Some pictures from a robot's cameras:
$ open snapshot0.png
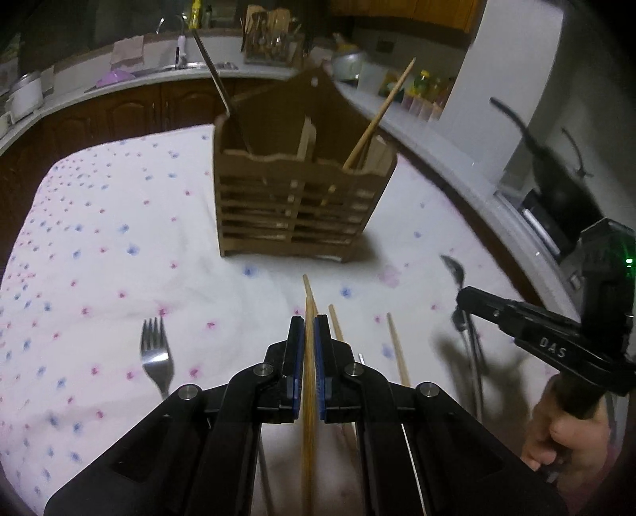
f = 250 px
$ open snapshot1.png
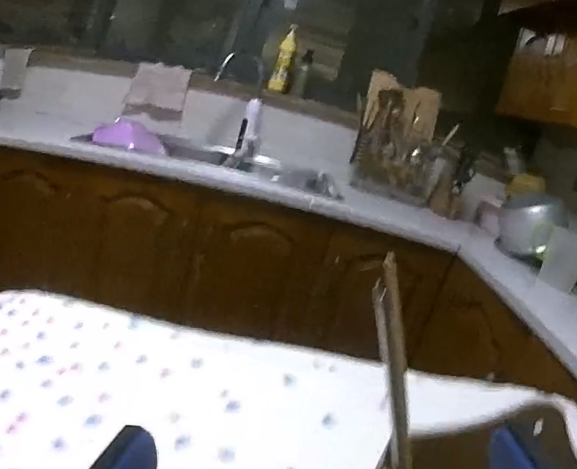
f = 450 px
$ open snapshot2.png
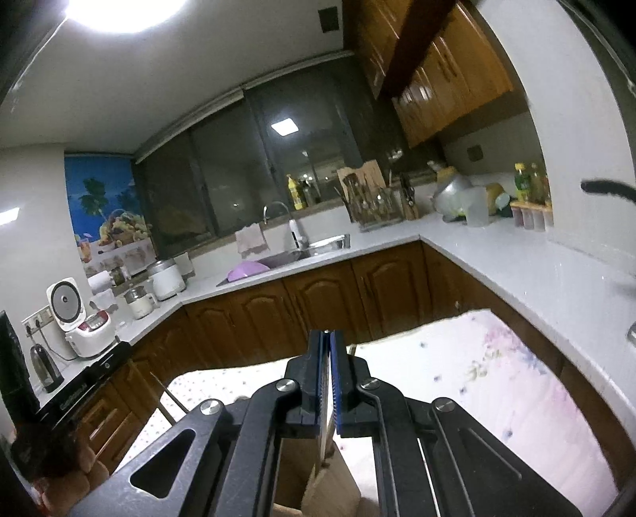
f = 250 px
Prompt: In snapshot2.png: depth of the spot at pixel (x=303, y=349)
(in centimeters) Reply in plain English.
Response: The spot at pixel (x=303, y=349) lies at roughly 136.3 centimeters from the camera.

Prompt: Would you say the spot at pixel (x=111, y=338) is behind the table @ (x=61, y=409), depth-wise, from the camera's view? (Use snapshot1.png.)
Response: Yes.

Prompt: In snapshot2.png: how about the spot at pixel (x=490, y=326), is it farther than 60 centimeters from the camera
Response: No.

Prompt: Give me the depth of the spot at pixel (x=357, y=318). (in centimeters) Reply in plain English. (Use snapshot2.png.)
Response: The picture puts the spot at pixel (x=357, y=318) at a depth of 126.8 centimeters.

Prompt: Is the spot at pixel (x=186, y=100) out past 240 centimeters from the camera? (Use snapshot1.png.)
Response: No.

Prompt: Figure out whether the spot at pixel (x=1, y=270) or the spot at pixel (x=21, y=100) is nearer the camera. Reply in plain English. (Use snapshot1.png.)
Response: In the comparison between the spot at pixel (x=21, y=100) and the spot at pixel (x=1, y=270), the closer to the camera is the spot at pixel (x=1, y=270).

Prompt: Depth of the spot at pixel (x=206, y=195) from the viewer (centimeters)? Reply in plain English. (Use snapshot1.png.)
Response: The range from the camera to the spot at pixel (x=206, y=195) is 118.4 centimeters.

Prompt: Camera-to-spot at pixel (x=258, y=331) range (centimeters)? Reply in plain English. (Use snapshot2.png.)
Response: The distance between the lens and the spot at pixel (x=258, y=331) is 135.4 centimeters.

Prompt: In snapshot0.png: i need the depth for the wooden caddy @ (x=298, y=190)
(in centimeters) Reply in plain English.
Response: The wooden caddy @ (x=298, y=190) has a depth from the camera of 19.6 centimeters.

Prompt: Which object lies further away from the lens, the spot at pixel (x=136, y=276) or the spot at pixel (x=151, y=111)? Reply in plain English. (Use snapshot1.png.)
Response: Between the spot at pixel (x=151, y=111) and the spot at pixel (x=136, y=276), the one that lies farther from the camera is the spot at pixel (x=151, y=111).

